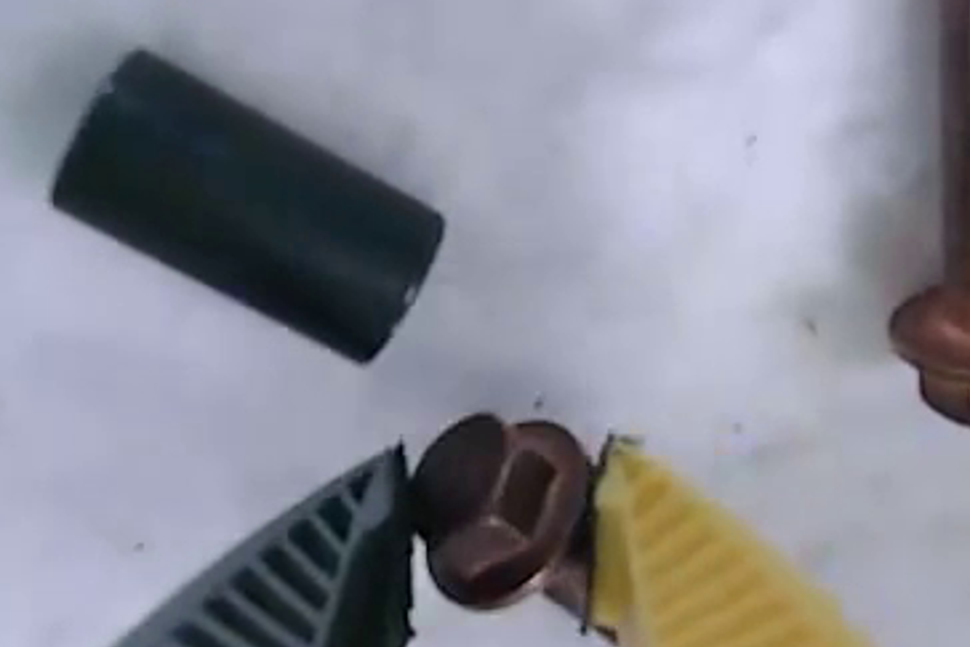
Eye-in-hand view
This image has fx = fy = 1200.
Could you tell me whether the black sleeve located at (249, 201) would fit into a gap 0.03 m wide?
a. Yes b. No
a
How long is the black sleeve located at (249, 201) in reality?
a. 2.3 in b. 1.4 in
b
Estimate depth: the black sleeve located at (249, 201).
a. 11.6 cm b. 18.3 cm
a
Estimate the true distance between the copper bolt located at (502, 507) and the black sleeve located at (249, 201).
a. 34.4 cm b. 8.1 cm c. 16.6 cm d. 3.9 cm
d
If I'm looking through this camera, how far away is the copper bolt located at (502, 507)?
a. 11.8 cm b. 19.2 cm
a
